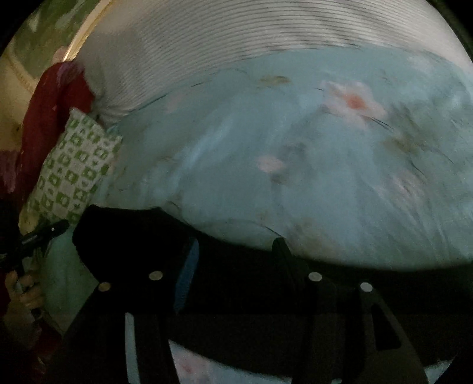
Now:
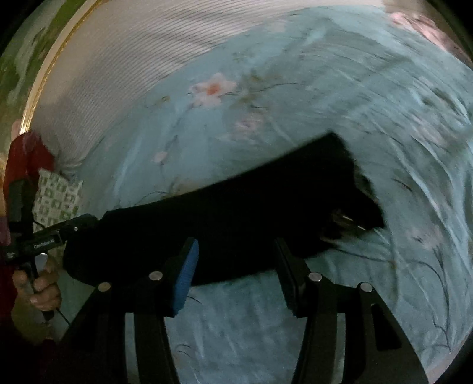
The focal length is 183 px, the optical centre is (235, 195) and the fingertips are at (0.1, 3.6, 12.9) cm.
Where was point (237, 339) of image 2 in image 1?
out of view
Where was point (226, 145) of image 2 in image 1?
[382, 204]
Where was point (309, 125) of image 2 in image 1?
[460, 234]
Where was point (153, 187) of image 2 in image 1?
[257, 214]
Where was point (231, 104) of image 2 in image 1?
[383, 140]
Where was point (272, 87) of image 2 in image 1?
[430, 148]
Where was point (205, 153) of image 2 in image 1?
[352, 201]
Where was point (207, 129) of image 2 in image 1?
[354, 161]
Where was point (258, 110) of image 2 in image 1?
[418, 173]
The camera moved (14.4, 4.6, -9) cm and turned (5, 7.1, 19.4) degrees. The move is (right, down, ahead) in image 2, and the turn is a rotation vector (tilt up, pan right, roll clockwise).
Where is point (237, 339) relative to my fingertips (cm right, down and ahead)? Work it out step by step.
In image 1: out of view, so can't triangulate
Depth by eye ≈ 14.1 cm
Right of the camera ≈ 0.2 cm
Down from the camera ≈ 14.5 cm
From the fingertips = (right, down, depth) − fingertips = (0.2, 14.5, 14.1) − (0.1, 3.6, 12.9) = (0.1, 10.9, 1.2) cm
Between the fingers? no
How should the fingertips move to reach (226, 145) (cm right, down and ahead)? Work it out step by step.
In image 1: (382, 204)
Lens distortion: too large to triangulate
Depth by eye ≈ 25.2 cm
Right of the camera ≈ -1.2 cm
Down from the camera ≈ -7.1 cm
From the fingertips = (right, down, depth) − fingertips = (-1.2, -7.1, 25.2) − (0.1, 3.6, 12.9) = (-1.3, -10.7, 12.3) cm
Between the fingers? no
